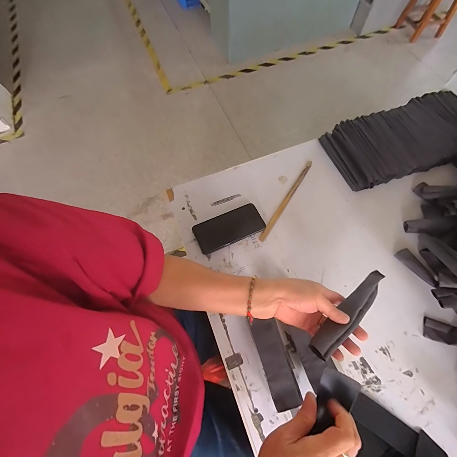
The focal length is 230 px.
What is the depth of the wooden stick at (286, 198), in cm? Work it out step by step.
Opposite edges: (310, 161), (260, 241)
Physical size across the view ≈ 24.0 cm
Size in the image = √((310 - 260)² + (241 - 161)²) = 94 px
Distance from the camera = focal length × physical size / size in the image = 230 × 24.0 / 94 = 58.7 cm
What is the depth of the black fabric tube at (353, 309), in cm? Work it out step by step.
Opposite edges: (383, 275), (315, 353)
Physical size across the view ≈ 16.4 cm
Size in the image = √((383 - 315)² + (353 - 275)²) = 103 px
Distance from the camera = focal length × physical size / size in the image = 230 × 16.4 / 103 = 36.6 cm
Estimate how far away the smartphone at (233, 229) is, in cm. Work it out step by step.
Opposite edges: (197, 242), (259, 214)
Physical size across the view ≈ 16.6 cm
Size in the image = √((259 - 197)² + (242 - 214)²) = 68 px
Distance from the camera = focal length × physical size / size in the image = 230 × 16.6 / 68 = 56.1 cm
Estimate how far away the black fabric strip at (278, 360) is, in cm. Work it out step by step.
Opposite edges: (261, 320), (291, 409)
Physical size across the view ≈ 17.3 cm
Size in the image = √((291 - 261)² + (409 - 320)²) = 94 px
Distance from the camera = focal length × physical size / size in the image = 230 × 17.3 / 94 = 42.3 cm
